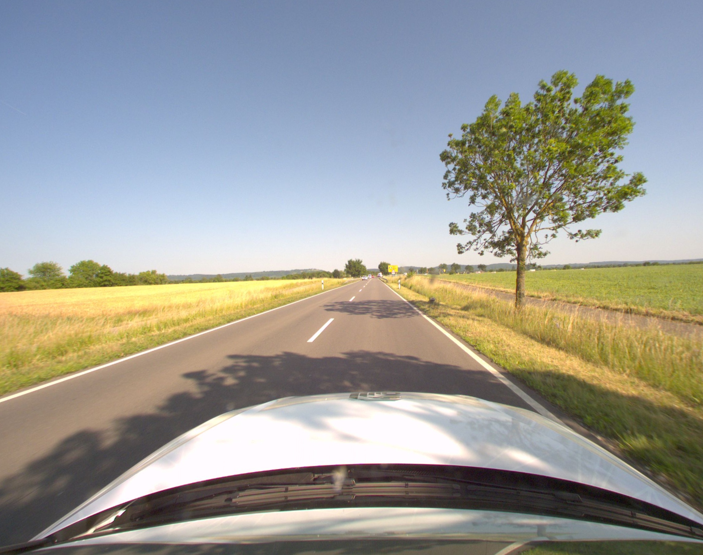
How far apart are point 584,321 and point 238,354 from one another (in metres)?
8.70

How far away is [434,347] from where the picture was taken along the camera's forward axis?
6.39 m

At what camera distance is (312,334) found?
8509mm

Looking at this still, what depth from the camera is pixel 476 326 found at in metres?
8.79

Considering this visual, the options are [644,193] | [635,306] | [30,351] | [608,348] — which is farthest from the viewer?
[635,306]

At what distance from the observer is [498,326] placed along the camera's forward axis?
9.45 metres

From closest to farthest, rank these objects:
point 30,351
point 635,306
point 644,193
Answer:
point 30,351 < point 644,193 < point 635,306

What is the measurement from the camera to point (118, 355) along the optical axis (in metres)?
6.65

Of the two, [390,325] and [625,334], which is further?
[390,325]

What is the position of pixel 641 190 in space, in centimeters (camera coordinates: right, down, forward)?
(934, -277, 944)

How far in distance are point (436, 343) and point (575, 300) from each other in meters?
12.4

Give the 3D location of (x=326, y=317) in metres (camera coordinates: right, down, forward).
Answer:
(-0.90, 1.48, 11.72)

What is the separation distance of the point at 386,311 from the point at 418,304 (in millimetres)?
2944

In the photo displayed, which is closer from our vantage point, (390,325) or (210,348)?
(210,348)

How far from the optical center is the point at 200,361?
6017 mm

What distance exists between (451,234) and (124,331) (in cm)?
1085

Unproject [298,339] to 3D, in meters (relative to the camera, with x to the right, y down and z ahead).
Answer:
(-1.28, 1.51, 7.74)

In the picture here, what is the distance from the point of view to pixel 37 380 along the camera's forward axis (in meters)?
5.07

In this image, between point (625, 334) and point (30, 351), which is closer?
point (625, 334)

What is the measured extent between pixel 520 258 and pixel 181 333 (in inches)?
433

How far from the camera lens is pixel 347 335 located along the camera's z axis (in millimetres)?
8118

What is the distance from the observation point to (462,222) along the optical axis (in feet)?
33.8

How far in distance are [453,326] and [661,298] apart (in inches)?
442
